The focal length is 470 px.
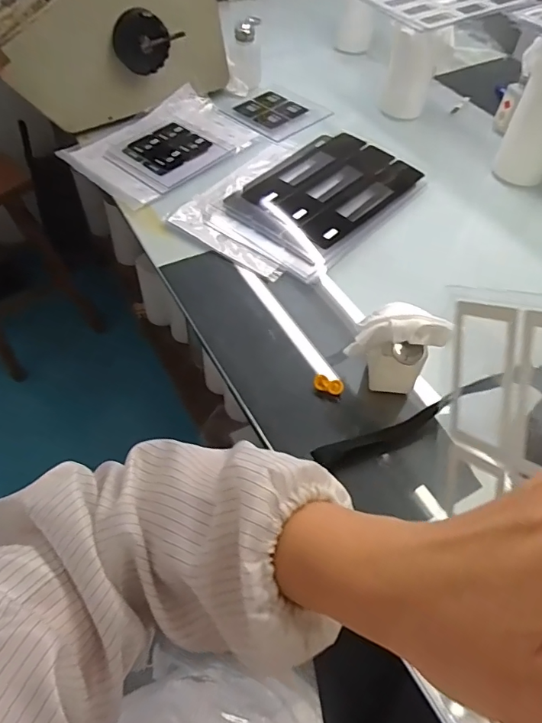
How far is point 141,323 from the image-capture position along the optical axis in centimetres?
149.3

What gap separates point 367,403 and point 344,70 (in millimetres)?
967

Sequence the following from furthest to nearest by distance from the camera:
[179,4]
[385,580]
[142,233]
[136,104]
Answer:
[136,104]
[179,4]
[142,233]
[385,580]

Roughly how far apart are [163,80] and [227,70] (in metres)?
0.163

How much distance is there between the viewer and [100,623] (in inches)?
9.14

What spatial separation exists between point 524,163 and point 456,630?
947 mm

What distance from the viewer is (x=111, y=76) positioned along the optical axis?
0.887 metres

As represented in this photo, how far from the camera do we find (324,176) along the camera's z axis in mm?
846

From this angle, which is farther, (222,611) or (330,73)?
(330,73)

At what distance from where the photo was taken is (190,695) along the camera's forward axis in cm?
44.7

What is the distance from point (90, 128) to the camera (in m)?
0.947

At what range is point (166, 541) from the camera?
0.781 ft

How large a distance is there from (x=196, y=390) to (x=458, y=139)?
35.97 inches

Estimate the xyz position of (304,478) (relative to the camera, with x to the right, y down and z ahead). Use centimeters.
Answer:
(1.7, 5.7, 23.0)

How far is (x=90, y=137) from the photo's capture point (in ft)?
3.101

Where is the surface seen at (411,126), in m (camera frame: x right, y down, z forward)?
(0.294, -0.493, 0.987)

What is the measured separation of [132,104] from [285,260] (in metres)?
0.542

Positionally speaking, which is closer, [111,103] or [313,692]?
[313,692]

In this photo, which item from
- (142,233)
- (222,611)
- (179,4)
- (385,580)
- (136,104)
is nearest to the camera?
(385,580)

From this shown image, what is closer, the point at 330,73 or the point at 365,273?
the point at 365,273

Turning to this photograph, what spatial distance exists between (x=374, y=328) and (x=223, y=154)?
22.83 inches

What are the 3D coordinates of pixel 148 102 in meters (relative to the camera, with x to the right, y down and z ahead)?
(-0.256, -0.541, 0.980)

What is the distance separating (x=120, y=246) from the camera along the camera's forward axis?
172.2 centimetres
